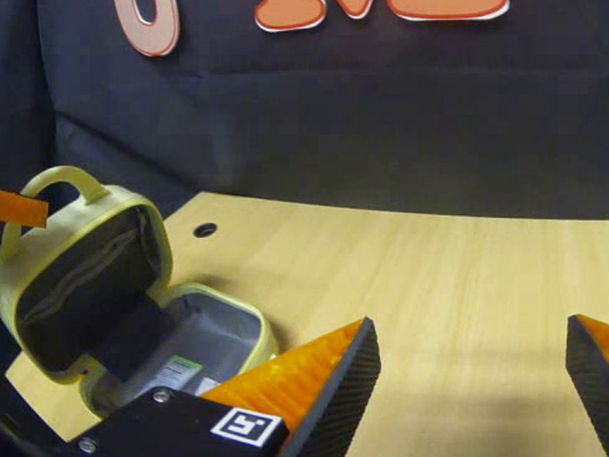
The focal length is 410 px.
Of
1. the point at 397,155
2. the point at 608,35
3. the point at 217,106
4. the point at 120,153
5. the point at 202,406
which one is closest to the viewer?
the point at 202,406

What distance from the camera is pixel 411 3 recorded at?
0.41 meters

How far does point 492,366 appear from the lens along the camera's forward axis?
0.40 meters

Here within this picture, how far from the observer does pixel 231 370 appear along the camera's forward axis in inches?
18.68

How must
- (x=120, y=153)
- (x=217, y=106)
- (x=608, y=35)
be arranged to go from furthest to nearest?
(x=120, y=153) > (x=217, y=106) > (x=608, y=35)

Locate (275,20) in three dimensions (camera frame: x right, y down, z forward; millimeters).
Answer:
(-66, -332, 519)

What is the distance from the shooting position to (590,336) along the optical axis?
110 millimetres

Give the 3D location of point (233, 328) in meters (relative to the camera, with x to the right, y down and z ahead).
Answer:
(-0.103, 0.149, 0.519)

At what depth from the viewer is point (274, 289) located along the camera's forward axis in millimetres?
623

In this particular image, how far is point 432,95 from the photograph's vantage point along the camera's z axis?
50.1 cm

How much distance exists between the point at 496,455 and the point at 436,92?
51.5 cm

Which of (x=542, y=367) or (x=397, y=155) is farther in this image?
(x=397, y=155)

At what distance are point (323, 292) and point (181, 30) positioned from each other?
54.8 centimetres

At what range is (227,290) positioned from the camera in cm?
64.6

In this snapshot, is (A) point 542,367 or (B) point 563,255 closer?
(A) point 542,367

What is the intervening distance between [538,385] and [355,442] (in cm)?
21.2

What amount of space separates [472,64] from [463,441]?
0.51 meters

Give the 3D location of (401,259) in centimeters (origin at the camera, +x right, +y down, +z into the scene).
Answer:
(14.7, 5.6, 60.7)

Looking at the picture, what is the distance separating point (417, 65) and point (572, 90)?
8.43 inches

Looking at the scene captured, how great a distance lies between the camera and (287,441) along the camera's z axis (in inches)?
3.54

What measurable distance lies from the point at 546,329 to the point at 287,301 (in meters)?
0.36

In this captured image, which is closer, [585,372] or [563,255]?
[585,372]

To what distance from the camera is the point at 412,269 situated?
582 millimetres
